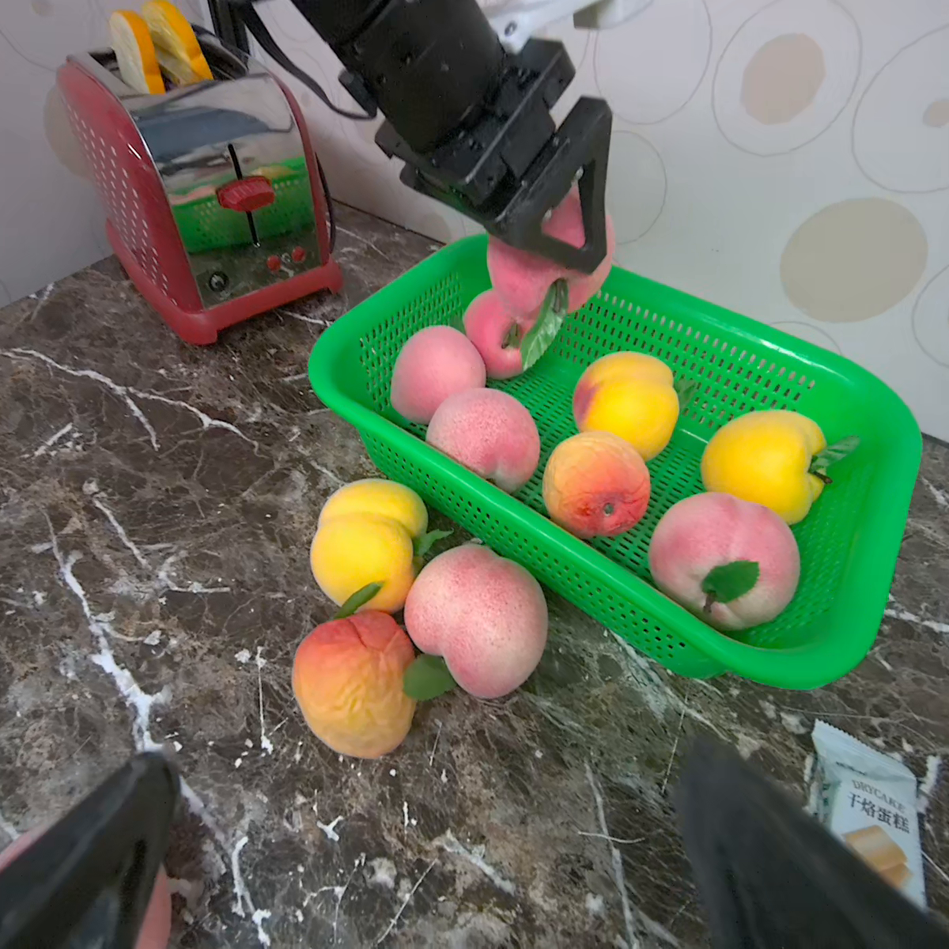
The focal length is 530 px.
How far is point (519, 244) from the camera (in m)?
0.247
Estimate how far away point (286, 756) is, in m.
0.313
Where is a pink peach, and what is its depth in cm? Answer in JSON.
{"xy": [474, 610], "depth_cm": 28.8}
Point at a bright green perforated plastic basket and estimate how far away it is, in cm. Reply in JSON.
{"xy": [754, 367], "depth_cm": 41.3}
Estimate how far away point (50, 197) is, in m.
0.631
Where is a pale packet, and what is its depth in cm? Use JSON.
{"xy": [864, 795], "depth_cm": 28.8}
